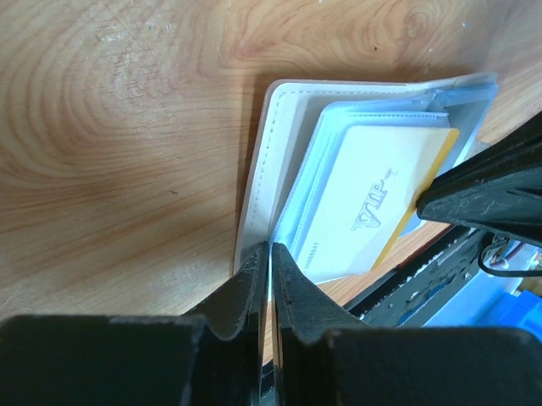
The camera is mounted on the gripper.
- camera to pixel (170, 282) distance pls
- 13.0 centimetres
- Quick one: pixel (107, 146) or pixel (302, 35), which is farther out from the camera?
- Pixel (302, 35)
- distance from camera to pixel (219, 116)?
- 10.9 centimetres
